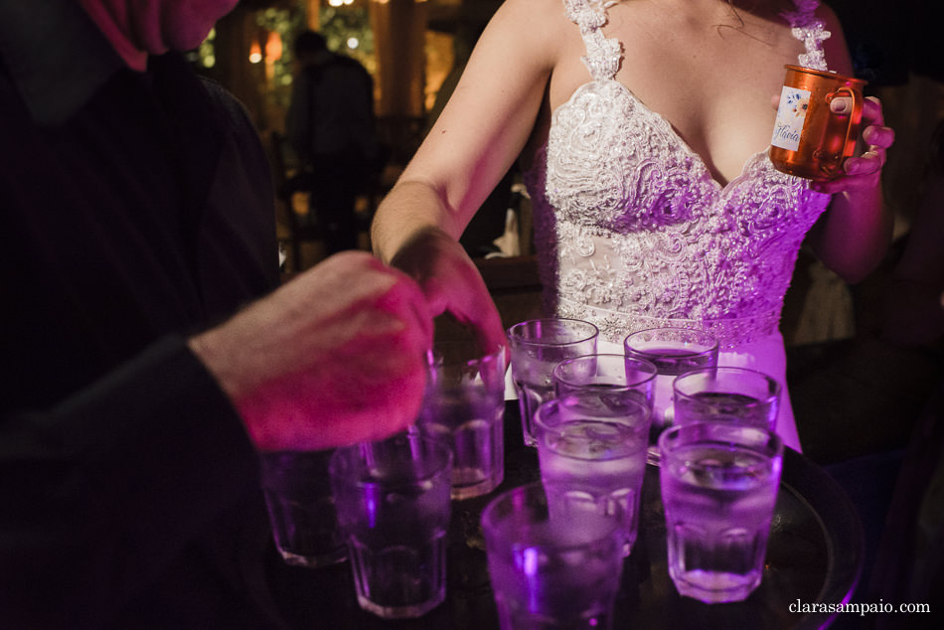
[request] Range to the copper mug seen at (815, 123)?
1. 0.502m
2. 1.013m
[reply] 2.
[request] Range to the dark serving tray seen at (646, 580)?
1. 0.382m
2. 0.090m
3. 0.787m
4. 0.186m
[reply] 3.
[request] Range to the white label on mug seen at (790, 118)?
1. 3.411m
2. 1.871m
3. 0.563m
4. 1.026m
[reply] 4.
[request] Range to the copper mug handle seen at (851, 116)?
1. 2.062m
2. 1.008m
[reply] 2.
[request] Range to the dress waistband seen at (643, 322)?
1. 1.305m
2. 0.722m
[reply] 1.
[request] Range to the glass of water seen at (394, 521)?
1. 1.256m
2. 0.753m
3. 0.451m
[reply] 2.
